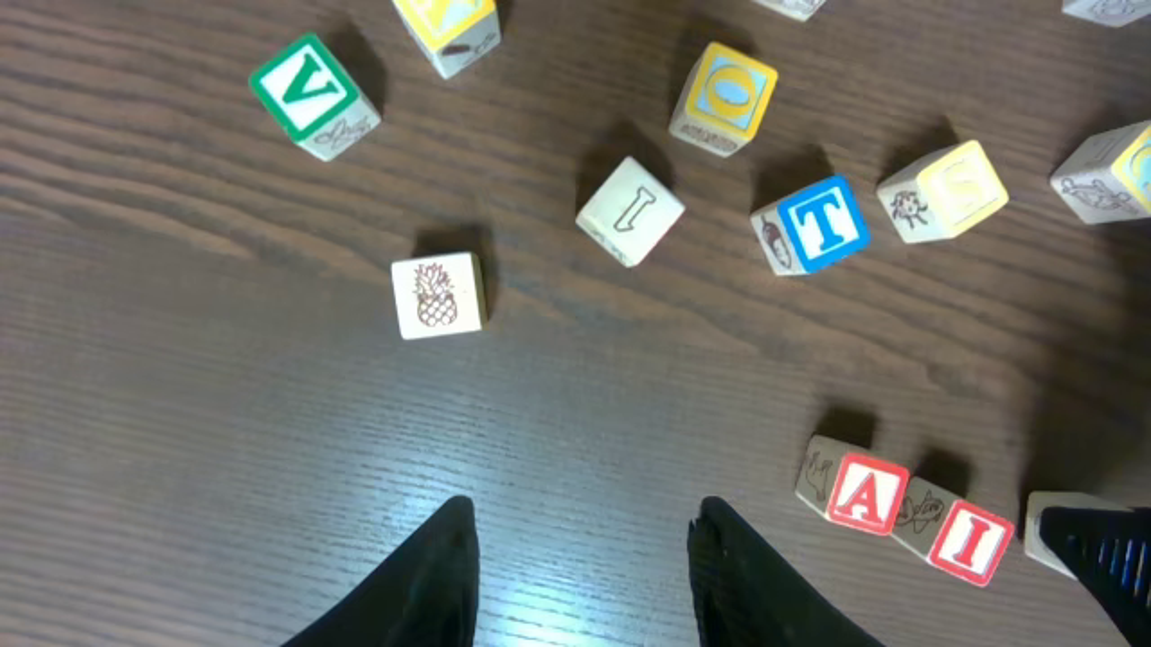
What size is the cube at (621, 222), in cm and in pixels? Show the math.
Physical size ≈ 3.2 cm
Edge pixels: (602, 244), (657, 182)
Apparent size = sqrt((657 - 602)^2 + (244 - 182)^2) = 83 px
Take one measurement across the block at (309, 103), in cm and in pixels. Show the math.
Physical size ≈ 3.1 cm
Edge pixels: (281, 126), (347, 74)
Apparent size = sqrt((347 - 281)^2 + (126 - 74)^2) = 84 px
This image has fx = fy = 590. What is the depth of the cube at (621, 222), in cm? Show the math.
Distance from the camera = focal length * physical size / apparent size = 590 * 3.2 / 83 = 22.7 cm
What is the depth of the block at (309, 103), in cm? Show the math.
Distance from the camera = focal length * physical size / apparent size = 590 * 3.1 / 84 = 21.8 cm
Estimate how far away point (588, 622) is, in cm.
26.3
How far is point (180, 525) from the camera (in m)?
0.248
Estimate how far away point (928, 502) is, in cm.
25.3
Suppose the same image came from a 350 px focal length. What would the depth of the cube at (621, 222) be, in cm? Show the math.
Distance from the camera = focal length * physical size / apparent size = 350 * 3.2 / 83 = 13.5 cm
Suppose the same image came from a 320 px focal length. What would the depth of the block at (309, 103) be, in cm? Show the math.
Distance from the camera = focal length * physical size / apparent size = 320 * 3.1 / 84 = 11.8 cm
